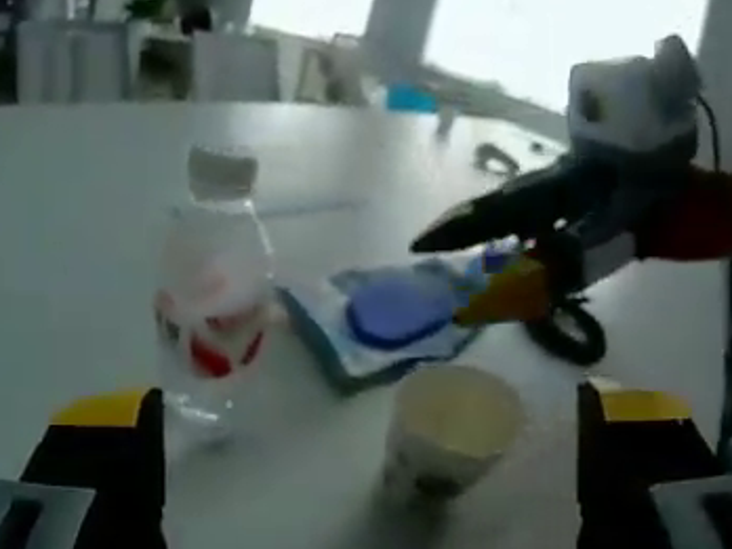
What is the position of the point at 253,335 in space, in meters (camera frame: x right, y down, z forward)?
(-0.057, 0.032, 0.225)

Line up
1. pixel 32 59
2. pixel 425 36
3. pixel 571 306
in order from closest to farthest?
pixel 571 306, pixel 32 59, pixel 425 36

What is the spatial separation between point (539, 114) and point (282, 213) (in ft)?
7.464

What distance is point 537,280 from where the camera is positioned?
21.0 cm

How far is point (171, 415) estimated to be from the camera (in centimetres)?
26.2

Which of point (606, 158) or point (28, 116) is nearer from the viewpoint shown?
point (606, 158)

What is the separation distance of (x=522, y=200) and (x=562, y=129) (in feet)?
7.819

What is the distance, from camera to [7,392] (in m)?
0.218

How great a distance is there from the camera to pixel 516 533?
239mm

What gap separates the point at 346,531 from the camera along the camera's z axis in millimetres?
225

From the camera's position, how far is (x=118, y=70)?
1221mm

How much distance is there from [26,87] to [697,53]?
2864mm

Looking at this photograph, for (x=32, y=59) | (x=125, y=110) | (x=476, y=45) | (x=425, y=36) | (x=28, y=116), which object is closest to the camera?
(x=28, y=116)

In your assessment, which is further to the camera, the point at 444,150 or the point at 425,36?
the point at 425,36

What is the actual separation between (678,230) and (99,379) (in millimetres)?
383

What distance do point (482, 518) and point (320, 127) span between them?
3.123 feet

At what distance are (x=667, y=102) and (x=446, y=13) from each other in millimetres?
2916

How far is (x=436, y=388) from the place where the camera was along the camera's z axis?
232mm

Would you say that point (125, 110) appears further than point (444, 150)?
No

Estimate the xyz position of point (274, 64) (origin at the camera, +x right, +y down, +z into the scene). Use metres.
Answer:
(-0.384, -0.863, 1.679)

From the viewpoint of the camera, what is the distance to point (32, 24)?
86.7 centimetres

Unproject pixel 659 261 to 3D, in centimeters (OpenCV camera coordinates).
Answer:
(58.1, -0.2, 75.2)

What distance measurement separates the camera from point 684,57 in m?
0.175
